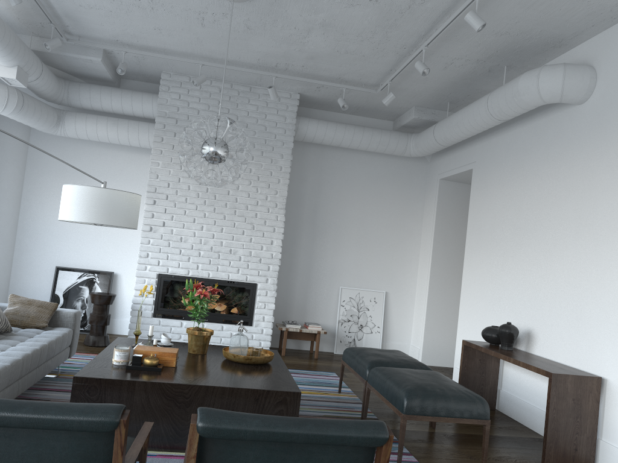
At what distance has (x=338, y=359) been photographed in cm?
666

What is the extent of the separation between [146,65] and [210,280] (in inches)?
103

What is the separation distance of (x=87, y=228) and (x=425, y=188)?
177 inches

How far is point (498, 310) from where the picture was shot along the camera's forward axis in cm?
522

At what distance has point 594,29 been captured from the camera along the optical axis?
4.17 meters

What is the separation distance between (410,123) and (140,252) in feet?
12.2

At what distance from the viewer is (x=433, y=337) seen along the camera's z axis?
698cm

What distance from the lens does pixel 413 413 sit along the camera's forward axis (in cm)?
331

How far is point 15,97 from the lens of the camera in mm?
5451

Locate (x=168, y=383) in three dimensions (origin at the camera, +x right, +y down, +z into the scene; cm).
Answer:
(-81, 88, 309)

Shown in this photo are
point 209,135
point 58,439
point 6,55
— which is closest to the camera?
point 58,439

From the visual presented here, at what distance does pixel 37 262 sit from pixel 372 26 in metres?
4.86

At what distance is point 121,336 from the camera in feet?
21.7

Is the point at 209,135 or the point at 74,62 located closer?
the point at 209,135

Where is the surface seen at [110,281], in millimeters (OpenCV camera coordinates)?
(-2463, 619, 6649)

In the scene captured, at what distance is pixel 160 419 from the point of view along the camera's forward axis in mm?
3077

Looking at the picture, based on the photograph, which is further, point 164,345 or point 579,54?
point 579,54

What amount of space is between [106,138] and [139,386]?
4.10 m

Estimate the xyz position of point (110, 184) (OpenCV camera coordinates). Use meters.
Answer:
(-2.50, -0.59, 6.75)

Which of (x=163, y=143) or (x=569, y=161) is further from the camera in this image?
(x=163, y=143)

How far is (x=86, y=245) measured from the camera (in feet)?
21.9

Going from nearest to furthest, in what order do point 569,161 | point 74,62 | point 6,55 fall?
1. point 569,161
2. point 6,55
3. point 74,62

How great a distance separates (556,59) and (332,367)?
153 inches
